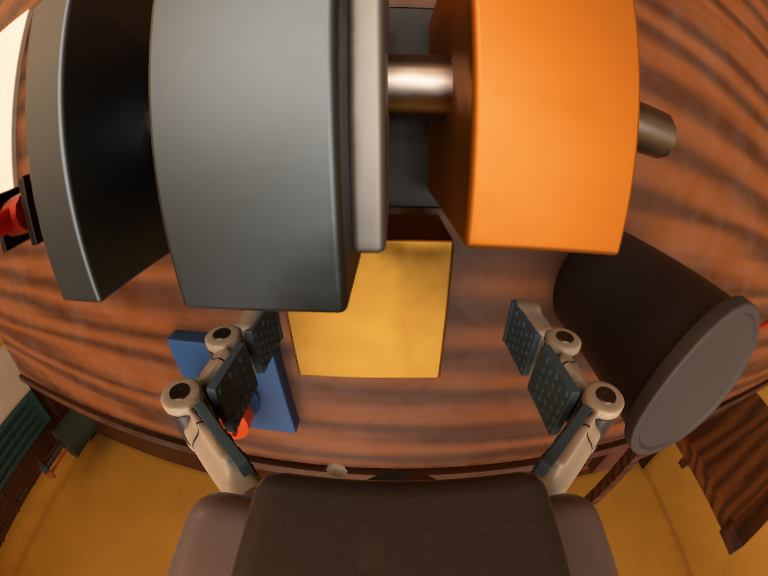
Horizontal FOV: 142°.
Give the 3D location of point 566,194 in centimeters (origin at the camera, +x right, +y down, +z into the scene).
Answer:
(4.6, -2.3, 6.6)

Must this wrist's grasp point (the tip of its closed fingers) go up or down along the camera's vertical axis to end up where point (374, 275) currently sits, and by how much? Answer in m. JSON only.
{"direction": "up", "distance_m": 0.020}

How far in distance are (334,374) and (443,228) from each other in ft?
0.36

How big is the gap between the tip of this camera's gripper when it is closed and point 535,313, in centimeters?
6.3

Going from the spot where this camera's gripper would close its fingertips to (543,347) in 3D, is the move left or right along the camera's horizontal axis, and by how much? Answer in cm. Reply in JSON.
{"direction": "right", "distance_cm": 5.4}

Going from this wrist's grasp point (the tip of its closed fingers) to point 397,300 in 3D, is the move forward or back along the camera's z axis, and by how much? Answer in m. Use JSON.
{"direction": "forward", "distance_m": 0.022}

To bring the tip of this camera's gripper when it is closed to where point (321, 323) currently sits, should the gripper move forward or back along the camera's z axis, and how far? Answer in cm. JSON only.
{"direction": "forward", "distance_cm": 3.0}

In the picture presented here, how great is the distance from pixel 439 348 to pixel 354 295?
58 millimetres

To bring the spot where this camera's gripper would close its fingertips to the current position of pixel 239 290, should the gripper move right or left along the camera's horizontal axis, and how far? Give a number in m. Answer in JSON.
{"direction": "left", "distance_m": 0.036}

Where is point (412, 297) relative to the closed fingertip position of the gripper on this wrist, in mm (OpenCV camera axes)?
(10, -9, 21)

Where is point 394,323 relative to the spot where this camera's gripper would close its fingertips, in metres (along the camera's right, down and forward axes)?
(0.001, 0.005, 0.029)

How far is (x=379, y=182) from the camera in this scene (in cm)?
6.3

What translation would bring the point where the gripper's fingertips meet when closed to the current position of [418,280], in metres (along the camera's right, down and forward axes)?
(0.013, -0.018, 0.017)

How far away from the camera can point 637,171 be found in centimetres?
16.9

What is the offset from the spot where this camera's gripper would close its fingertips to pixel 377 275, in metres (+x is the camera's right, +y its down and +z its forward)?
(-0.008, -0.020, 0.016)

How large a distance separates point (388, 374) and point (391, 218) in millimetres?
95

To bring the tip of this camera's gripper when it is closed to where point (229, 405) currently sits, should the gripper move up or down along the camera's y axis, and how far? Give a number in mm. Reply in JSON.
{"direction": "down", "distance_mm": 25}

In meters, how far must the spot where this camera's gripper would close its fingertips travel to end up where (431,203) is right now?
0.06

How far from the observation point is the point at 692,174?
161 millimetres

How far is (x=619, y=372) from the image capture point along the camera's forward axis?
129 millimetres
